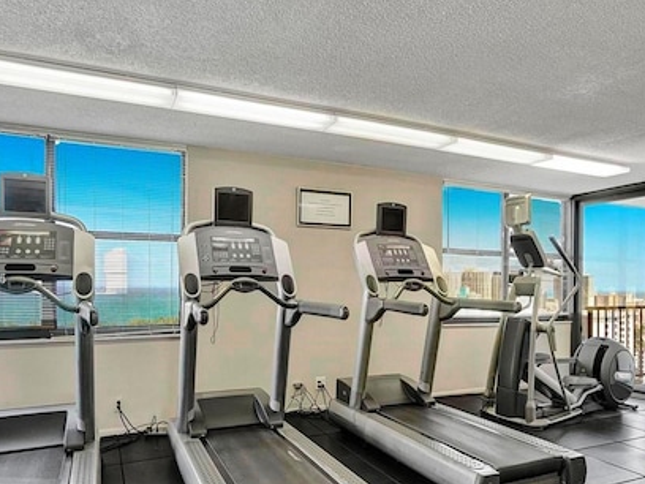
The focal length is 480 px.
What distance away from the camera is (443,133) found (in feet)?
13.9

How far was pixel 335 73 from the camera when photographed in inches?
123

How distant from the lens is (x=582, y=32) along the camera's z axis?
263 cm

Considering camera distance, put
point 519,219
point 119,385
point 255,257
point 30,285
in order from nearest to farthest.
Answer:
1. point 30,285
2. point 255,257
3. point 119,385
4. point 519,219

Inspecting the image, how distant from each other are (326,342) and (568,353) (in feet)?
12.7

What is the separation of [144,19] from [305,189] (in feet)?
9.27

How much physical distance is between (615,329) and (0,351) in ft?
23.8

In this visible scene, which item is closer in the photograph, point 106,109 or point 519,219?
point 106,109

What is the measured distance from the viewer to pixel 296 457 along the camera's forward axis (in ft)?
9.98

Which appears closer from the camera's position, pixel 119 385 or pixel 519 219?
pixel 119 385

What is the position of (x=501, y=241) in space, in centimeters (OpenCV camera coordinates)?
(237, 1, 651)

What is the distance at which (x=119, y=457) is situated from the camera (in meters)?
3.66

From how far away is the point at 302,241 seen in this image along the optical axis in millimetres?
5102

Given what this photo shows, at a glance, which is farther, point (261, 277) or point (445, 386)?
point (445, 386)

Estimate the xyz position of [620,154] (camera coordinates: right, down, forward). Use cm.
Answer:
(294, -85, 494)

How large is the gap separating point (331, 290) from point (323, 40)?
2.97 meters

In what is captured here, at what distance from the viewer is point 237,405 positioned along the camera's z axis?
374 centimetres

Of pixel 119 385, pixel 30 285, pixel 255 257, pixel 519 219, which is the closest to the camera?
pixel 30 285

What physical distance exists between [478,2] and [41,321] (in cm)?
398

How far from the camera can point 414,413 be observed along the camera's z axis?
163 inches

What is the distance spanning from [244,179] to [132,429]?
2.57m

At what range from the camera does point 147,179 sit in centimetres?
456

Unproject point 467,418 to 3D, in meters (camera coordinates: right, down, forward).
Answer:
(1.21, 1.49, 3.99)
